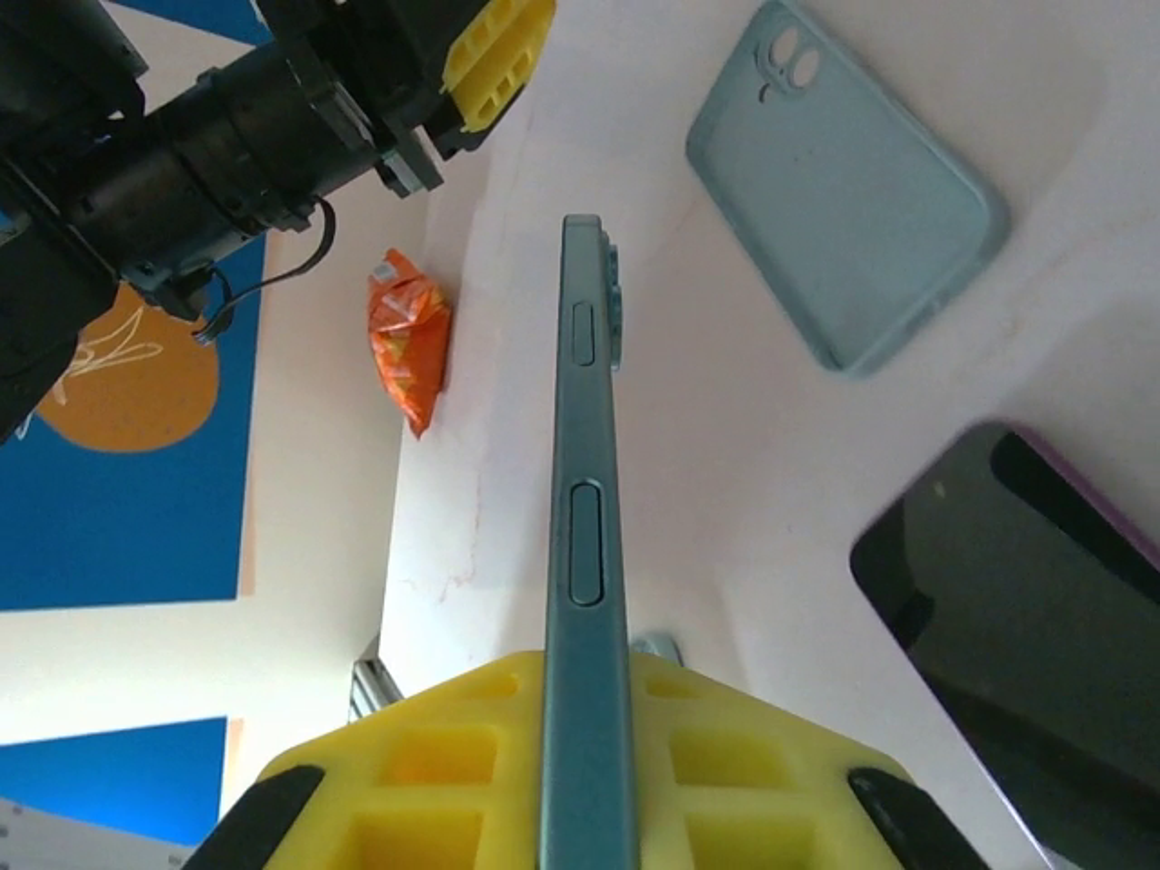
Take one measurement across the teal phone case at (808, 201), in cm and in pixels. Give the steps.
Actual span ≈ 7.5 cm
Opposite edges: (752, 258), (902, 108)
Span in the image = √((902 - 752)² + (258 - 108)²) = 212 px
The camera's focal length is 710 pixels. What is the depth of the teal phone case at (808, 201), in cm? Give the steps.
Depth = focal length · actual span / span in the image = 710 · 7.5 / 212 = 25.1 cm
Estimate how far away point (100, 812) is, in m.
0.673
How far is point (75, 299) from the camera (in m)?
0.254
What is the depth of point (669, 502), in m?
0.329
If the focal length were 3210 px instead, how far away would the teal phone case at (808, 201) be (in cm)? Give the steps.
Depth = focal length · actual span / span in the image = 3210 · 7.5 / 212 = 113.6 cm
